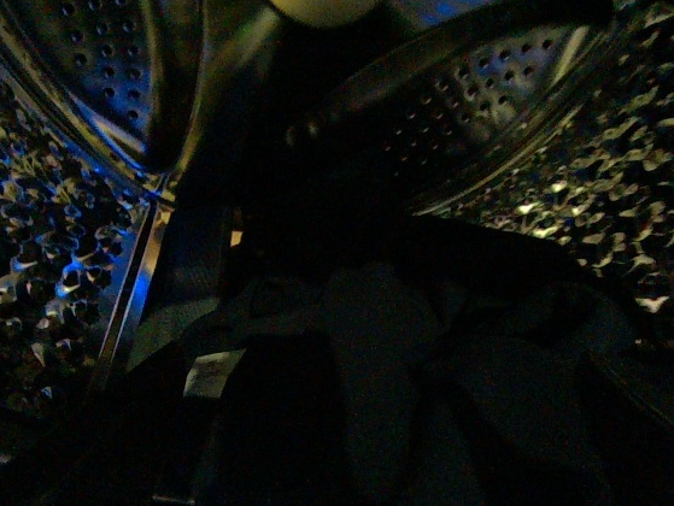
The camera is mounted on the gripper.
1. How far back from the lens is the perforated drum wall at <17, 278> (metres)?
The camera is separated from the perforated drum wall at <17, 278> by 0.284 metres.
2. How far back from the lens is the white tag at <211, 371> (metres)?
The camera is separated from the white tag at <211, 371> by 0.217 metres.
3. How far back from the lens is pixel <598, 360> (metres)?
The camera is separated from pixel <598, 360> by 0.094 metres.
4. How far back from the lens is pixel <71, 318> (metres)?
The camera is separated from pixel <71, 318> by 0.302 metres.
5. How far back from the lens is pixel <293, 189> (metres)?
The camera is separated from pixel <293, 189> by 0.452 metres.
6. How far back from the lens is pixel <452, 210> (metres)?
The camera is separated from pixel <452, 210> by 0.490 metres.
